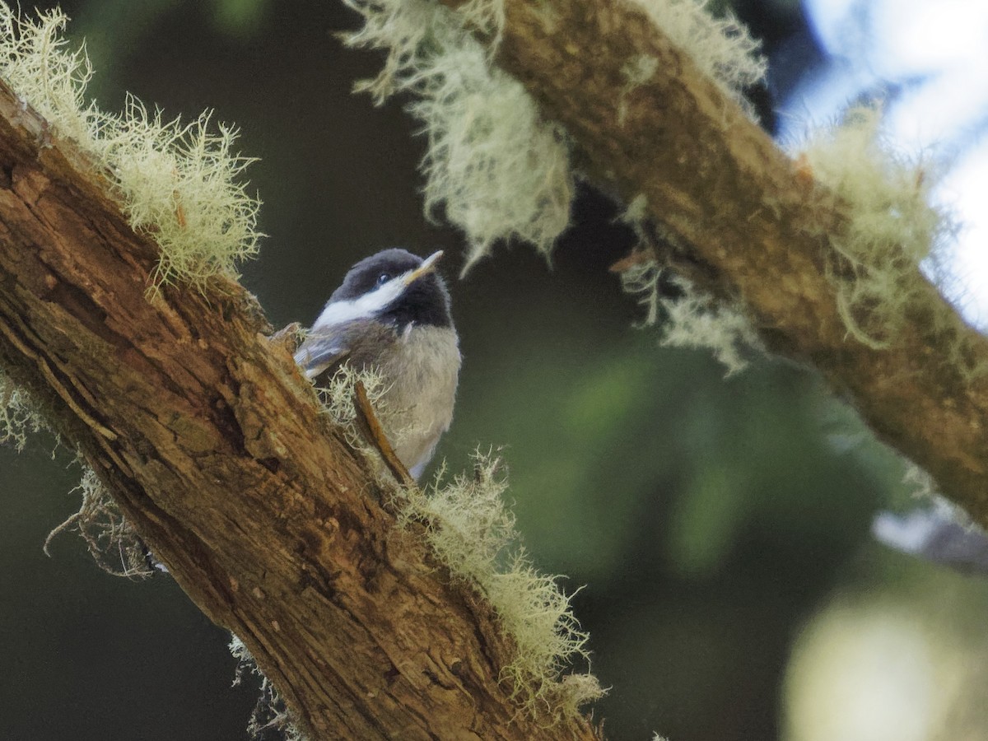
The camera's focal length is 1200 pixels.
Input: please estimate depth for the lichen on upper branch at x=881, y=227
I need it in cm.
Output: Around 37.9 cm.
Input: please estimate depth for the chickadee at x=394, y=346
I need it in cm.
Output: Around 44.4 cm.
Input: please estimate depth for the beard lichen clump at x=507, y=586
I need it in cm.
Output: Around 36.0 cm.
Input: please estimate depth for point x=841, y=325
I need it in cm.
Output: Around 38.2 cm.
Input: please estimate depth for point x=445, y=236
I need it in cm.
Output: Around 48.3 cm.
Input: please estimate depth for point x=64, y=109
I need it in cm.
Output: Around 31.1 cm.
